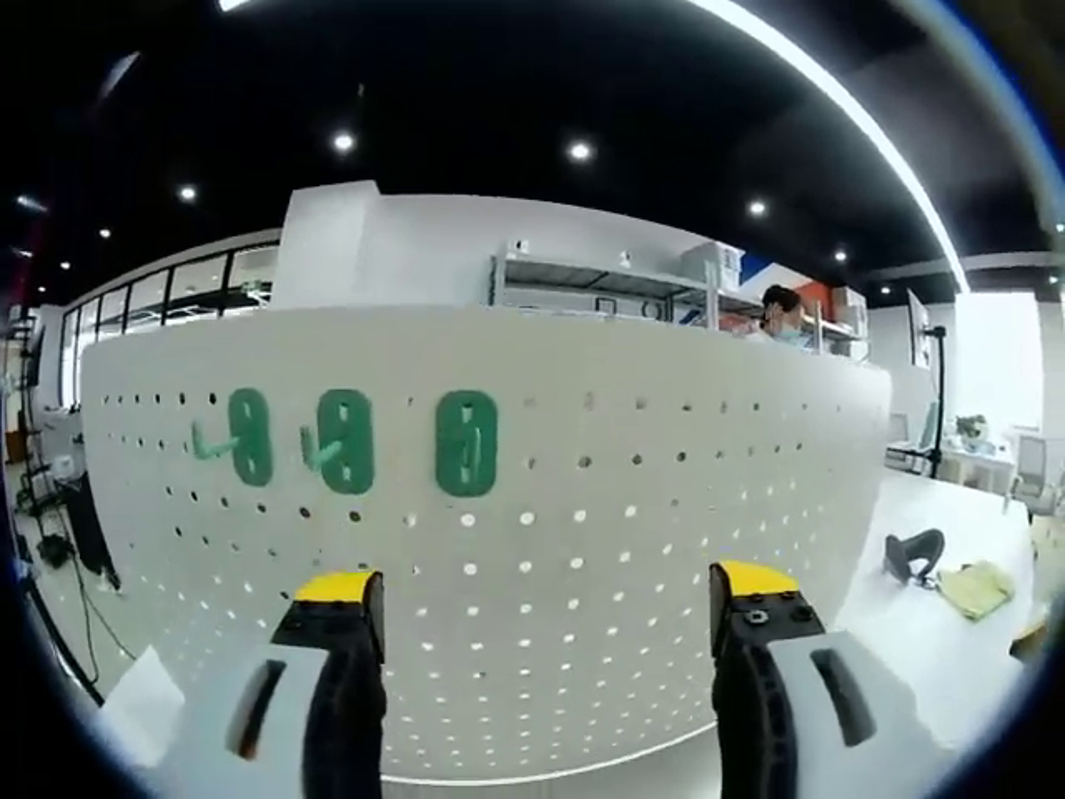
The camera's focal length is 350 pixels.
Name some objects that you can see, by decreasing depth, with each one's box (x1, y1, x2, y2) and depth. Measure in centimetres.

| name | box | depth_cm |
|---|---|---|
| white box | [677, 241, 742, 293] | 250.6 |
| metal shelf | [717, 290, 762, 318] | 247.4 |
| metal shelf | [504, 253, 707, 305] | 212.5 |
| white pegboard | [83, 310, 889, 781] | 15.9 |
| green plastic hook | [436, 390, 498, 498] | 14.0 |
| green plastic hook | [300, 426, 343, 473] | 12.8 |

